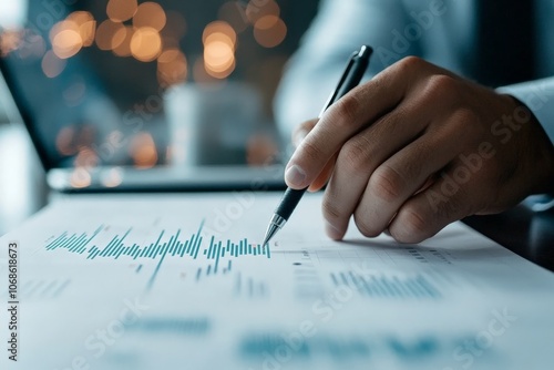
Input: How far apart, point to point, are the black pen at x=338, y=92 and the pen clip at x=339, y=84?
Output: 5 millimeters
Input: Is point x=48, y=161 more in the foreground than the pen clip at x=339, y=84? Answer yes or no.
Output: no
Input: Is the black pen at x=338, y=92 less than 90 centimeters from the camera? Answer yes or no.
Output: yes
